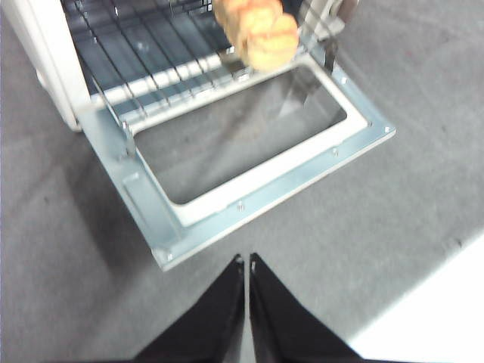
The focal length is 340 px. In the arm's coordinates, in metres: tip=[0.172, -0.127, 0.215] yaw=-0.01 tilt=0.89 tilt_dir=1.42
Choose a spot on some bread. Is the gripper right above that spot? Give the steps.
Bread: pixel (262, 33)
Where the gripper would land: (210, 324)
Error right in the image ≈ 0.028 m
Error up in the image ≈ 0.226 m
Image right, in the arm's axes = (cos(yaw), sin(yaw)) = (cos(-0.01), sin(-0.01)) = (1.000, -0.010)
Image up, in the arm's axes = (-sin(yaw), cos(yaw)) = (0.010, 1.000)
Move = error right × image right + error up × image up = 0.028 × (1.000, -0.010) + 0.226 × (0.010, 1.000) = (0.030, 0.226) m
Target = tip + move = (0.172, -0.127) + (0.030, 0.226) = (0.202, 0.099) m
Distance to move = √(0.030² + 0.226²) = 0.228 m
Lined up (within 0.02 m)? 0.228 ≥ 0.02, so no
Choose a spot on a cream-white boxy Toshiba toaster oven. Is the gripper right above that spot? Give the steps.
Cream-white boxy Toshiba toaster oven: pixel (204, 140)
Where the gripper would land: (210, 324)
Error right in the image ≈ -0.016 m
Error up in the image ≈ 0.189 m
Image right, in the arm's axes = (cos(yaw), sin(yaw)) = (cos(-0.01), sin(-0.01)) = (1.000, -0.010)
Image up, in the arm's axes = (-sin(yaw), cos(yaw)) = (0.010, 1.000)
Move = error right × image right + error up × image up = -0.016 × (1.000, -0.010) + 0.189 × (0.010, 1.000) = (-0.014, 0.189) m
Target = tip + move = (0.172, -0.127) + (-0.014, 0.189) = (0.158, 0.062) m
Distance to move = √((-0.014)² + 0.189²) = 0.190 m
Lined up (within 0.02 m)? 0.190 ≥ 0.02, so no
